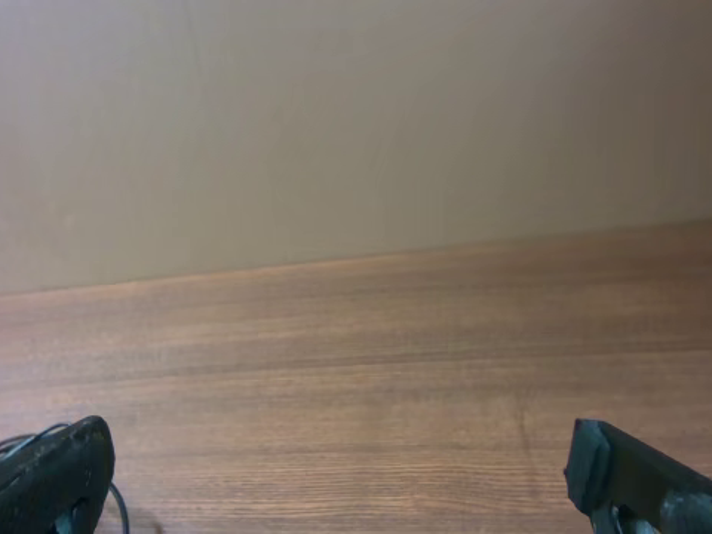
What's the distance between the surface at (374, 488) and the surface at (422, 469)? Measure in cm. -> 3.4 cm.
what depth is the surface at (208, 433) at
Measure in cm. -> 37.4 cm.
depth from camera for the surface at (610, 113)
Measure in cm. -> 54.7 cm.
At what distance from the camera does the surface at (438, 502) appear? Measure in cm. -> 29.3 cm.
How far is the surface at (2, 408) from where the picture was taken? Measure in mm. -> 443 mm.
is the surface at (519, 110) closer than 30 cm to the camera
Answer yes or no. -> No.
